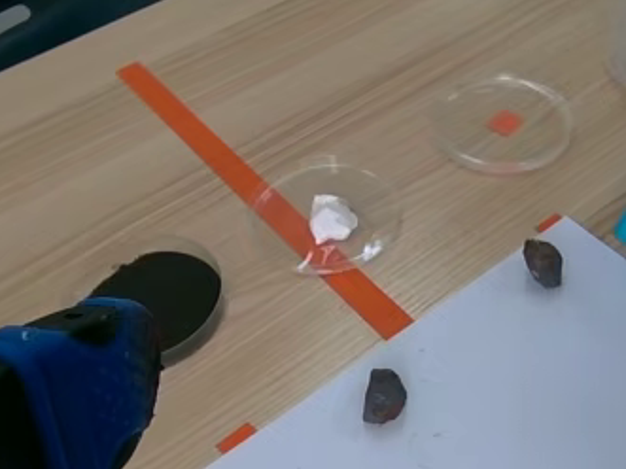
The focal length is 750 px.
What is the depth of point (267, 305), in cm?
41.2
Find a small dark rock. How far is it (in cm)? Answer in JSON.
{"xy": [384, 398], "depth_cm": 35.3}
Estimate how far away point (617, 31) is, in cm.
49.1
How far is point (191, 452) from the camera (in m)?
0.360
